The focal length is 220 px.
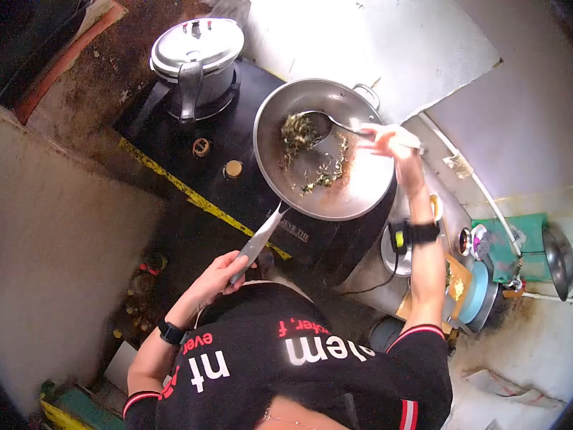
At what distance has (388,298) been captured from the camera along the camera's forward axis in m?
0.594

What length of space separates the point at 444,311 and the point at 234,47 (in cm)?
107.4

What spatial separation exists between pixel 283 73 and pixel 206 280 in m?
0.655

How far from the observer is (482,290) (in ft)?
2.548

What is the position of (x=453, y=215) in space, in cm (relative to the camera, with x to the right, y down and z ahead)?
(66.2, 0.4, 68.7)

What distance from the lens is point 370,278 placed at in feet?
1.970

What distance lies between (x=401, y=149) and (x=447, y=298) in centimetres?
69.0

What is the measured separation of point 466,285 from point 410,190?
2.277ft

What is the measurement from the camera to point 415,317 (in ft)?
0.902

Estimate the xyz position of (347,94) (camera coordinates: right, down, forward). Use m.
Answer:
(0.160, -0.318, 0.503)

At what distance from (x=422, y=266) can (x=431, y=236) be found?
0.175 feet

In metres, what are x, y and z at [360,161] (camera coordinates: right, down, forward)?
(0.202, -0.146, 0.567)

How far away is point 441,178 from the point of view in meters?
0.660

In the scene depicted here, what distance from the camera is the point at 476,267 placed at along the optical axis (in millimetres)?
806

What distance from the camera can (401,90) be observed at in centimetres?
45.3

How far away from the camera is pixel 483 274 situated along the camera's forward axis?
786 mm

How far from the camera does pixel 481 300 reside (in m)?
0.759

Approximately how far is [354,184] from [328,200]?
0.273 feet
